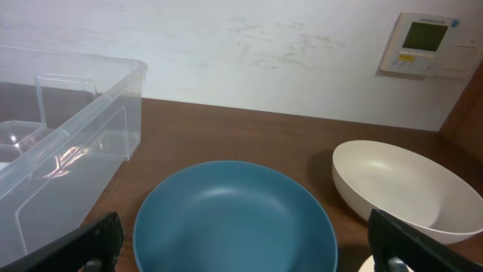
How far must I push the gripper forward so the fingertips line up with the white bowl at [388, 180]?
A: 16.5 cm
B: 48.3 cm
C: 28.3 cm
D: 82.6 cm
C
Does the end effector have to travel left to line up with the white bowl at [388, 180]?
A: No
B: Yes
A
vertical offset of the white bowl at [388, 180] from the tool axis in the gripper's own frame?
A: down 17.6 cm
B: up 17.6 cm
A
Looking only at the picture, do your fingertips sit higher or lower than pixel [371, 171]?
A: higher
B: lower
B
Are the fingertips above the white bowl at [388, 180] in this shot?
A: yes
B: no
B
